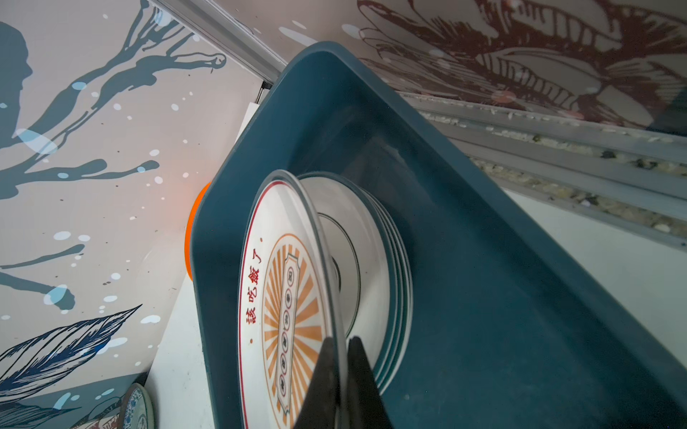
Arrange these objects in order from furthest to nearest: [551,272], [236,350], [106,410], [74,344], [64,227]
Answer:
[106,410] → [74,344] → [64,227] → [236,350] → [551,272]

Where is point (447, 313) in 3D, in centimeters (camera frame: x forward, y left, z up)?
(16.5, -7.2, -6.6)

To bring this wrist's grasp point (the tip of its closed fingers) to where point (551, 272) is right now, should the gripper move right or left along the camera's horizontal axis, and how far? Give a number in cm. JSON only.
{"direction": "right", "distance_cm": 7.7}

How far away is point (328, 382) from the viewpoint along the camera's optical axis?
70mm

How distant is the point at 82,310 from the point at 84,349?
73 millimetres

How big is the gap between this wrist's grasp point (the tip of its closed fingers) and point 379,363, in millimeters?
75

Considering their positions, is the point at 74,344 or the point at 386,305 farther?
the point at 74,344

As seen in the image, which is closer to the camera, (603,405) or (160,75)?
(603,405)

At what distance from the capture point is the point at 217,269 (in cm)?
26.6

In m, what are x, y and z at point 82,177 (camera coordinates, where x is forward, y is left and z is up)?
(0.309, 0.334, 0.040)

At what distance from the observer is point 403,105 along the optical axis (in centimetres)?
13.5

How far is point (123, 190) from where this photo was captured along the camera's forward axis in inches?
13.46

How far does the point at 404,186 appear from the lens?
0.653 feet

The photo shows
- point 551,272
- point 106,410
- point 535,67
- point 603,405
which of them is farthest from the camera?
point 106,410

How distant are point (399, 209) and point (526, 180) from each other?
0.301 feet

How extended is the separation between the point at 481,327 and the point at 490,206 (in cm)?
8.9

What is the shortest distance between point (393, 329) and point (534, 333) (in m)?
0.078

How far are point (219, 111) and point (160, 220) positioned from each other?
18.9 centimetres

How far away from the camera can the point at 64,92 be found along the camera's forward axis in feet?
0.889

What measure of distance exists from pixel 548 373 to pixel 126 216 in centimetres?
49.3

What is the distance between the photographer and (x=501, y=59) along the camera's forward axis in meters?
0.154

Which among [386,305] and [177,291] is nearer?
[386,305]

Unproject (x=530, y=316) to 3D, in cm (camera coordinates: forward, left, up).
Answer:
(13.8, -10.8, -5.7)

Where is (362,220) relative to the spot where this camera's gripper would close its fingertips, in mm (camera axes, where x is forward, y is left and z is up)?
(83, -16, 44)

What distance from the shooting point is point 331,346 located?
86 millimetres

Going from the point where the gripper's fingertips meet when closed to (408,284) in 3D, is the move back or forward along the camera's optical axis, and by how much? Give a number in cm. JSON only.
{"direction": "forward", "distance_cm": 6.5}

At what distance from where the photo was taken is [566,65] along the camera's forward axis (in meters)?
0.137
